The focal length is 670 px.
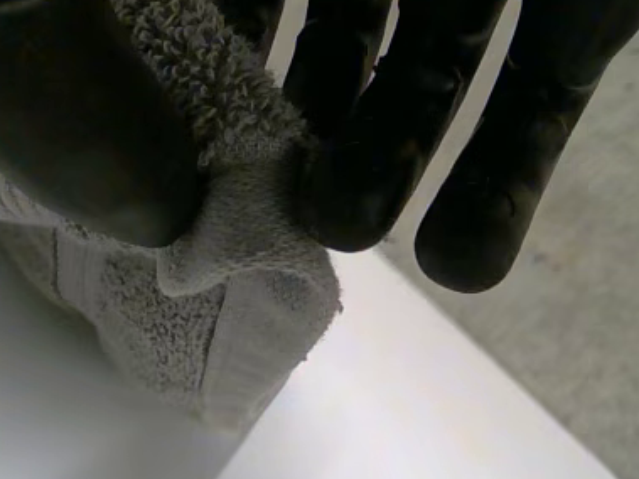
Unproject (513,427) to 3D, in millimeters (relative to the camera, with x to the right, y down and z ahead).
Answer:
(173, 169, 600)

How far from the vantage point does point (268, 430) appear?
388 mm

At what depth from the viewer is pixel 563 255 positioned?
0.64m

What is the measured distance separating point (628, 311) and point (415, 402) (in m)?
0.24

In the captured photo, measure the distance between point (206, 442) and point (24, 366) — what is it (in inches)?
4.07

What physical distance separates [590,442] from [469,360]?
0.493 feet

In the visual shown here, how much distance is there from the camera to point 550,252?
0.64m

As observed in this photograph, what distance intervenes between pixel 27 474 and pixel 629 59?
1.814ft

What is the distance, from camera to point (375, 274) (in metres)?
0.66

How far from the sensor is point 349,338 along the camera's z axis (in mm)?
539

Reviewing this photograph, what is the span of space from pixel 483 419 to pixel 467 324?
0.13 metres

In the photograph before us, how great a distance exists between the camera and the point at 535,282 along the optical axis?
0.65m

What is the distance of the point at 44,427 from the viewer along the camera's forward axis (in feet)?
0.96

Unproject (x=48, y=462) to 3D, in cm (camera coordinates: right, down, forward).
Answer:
(-12.2, 10.1, 28.3)

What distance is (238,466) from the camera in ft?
1.16

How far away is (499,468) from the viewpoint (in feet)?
1.75

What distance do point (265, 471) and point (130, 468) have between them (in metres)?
0.09

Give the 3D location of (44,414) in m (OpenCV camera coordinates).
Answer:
(-0.130, 0.082, 0.298)
